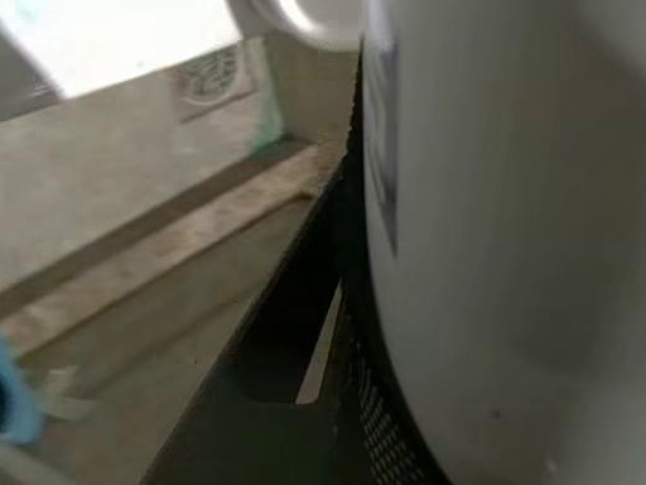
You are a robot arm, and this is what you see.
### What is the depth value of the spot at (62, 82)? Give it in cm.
35.0 centimetres

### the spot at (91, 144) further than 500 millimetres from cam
Yes

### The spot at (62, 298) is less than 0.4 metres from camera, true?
No

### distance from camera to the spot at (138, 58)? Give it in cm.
36.2 centimetres

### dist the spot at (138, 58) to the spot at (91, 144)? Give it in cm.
51.0 centimetres

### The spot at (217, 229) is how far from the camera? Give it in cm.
95.0 centimetres

